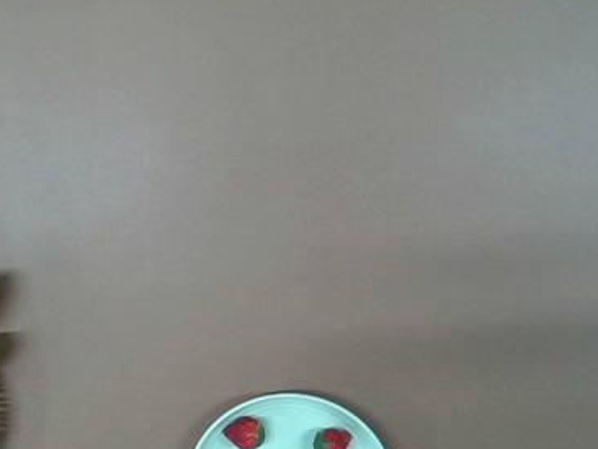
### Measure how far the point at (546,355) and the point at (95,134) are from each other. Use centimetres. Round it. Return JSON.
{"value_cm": 47}

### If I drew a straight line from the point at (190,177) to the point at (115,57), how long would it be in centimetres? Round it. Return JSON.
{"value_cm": 13}

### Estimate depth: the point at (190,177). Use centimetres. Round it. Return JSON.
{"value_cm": 59}

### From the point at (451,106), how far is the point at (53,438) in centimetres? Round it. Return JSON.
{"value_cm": 50}

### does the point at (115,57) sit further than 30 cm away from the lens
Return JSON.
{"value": true}

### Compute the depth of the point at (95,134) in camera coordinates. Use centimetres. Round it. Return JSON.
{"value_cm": 59}

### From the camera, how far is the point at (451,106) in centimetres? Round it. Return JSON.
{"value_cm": 61}

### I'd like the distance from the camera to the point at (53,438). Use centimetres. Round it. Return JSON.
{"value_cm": 59}

